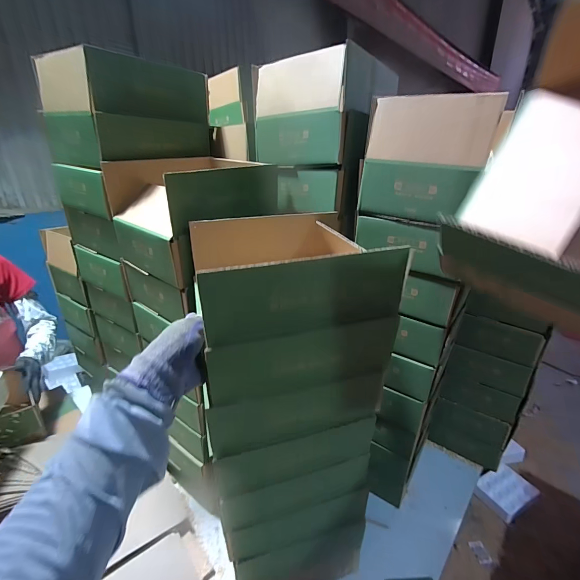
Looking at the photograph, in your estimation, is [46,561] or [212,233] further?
[212,233]

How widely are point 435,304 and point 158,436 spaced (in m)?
0.48

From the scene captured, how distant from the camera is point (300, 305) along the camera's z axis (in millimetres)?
346

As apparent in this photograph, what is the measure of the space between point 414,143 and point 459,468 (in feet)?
2.88

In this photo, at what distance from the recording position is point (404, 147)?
48.5cm

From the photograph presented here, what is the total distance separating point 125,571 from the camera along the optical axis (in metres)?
0.61

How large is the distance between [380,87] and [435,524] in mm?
998

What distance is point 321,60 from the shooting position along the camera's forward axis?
20.54 inches

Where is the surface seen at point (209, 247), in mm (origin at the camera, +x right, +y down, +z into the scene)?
(-127, -67, 479)

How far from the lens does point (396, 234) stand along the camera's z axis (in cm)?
54.2

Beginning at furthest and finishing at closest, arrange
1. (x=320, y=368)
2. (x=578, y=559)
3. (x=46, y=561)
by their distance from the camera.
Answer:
(x=578, y=559) → (x=320, y=368) → (x=46, y=561)

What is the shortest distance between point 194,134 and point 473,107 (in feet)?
1.73

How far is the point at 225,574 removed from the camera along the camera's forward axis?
65.1 cm

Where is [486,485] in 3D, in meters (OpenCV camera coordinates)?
(1.020, 1.018, 1.591)

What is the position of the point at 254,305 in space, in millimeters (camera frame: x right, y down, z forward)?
(-38, 17, 331)

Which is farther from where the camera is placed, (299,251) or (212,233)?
(299,251)

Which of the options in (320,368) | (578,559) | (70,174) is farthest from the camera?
(578,559)

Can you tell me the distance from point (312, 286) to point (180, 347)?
6.05 inches

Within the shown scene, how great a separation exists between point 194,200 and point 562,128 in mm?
442

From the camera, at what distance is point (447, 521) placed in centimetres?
74.1

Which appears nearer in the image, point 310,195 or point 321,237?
point 321,237

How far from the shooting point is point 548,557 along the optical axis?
55.48 inches

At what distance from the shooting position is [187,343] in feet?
1.05
